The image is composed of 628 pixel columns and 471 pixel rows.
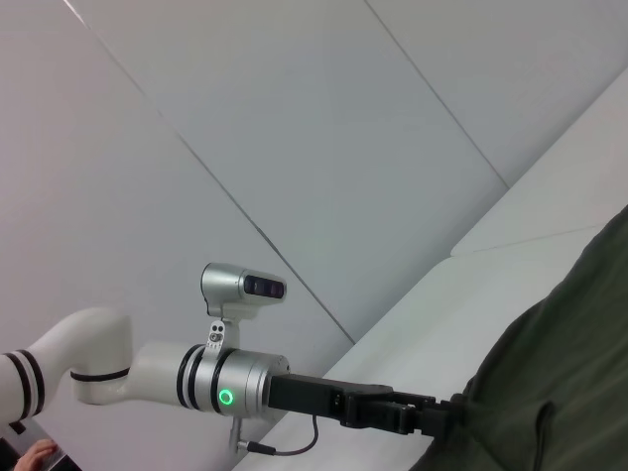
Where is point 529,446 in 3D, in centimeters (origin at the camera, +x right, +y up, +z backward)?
(14.3, -14.1, -40.2)

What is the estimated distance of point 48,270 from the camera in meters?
0.86

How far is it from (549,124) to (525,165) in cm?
9.2

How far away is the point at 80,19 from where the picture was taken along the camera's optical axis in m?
0.88

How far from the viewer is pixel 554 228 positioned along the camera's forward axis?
28.37 inches

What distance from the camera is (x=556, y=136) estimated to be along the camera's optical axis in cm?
108.9

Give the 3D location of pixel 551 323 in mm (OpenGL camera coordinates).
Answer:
(207, -77, -527)

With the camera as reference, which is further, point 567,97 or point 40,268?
point 567,97

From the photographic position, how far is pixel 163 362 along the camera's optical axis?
571 mm

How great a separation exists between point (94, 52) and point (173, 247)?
0.30 m

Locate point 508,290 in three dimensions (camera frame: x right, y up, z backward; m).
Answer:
(0.216, -0.061, -0.669)

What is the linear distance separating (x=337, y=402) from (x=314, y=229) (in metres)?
0.47

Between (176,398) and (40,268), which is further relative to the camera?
(40,268)

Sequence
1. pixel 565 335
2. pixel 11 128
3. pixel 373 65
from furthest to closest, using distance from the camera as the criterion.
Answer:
pixel 373 65, pixel 11 128, pixel 565 335

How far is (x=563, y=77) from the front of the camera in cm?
110.3

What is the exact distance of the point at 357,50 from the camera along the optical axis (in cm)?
100.0

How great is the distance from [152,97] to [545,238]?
590 mm

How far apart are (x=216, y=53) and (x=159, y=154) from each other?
0.599ft

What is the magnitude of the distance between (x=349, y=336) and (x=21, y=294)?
48.4 centimetres

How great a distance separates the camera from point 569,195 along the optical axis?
780mm

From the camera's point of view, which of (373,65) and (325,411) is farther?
(373,65)

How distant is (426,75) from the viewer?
1.03m

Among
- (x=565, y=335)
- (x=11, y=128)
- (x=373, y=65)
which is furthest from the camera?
(x=373, y=65)
